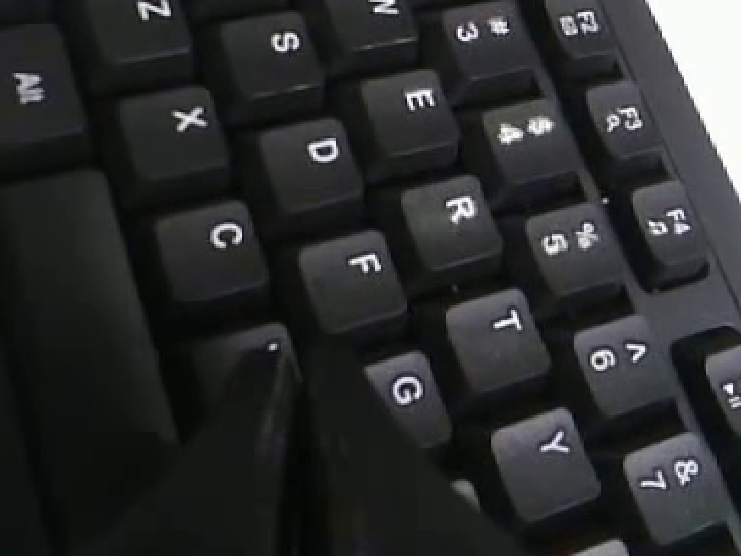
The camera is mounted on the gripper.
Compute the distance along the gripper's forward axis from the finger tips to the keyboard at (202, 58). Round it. That'd be 5 cm.
